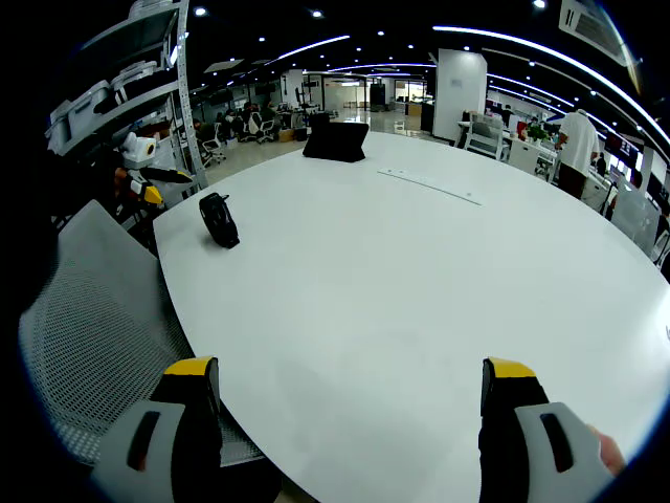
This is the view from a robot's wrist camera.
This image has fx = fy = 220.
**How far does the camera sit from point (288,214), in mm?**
Estimated at 437 millimeters.

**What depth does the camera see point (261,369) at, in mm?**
The camera is 201 millimeters from point (261,369).

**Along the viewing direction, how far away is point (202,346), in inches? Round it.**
Estimated at 9 inches.

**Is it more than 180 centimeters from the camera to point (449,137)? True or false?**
true

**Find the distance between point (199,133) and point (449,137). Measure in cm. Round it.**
544 centimeters or so.

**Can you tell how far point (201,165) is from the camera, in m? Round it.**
About 0.93 meters.

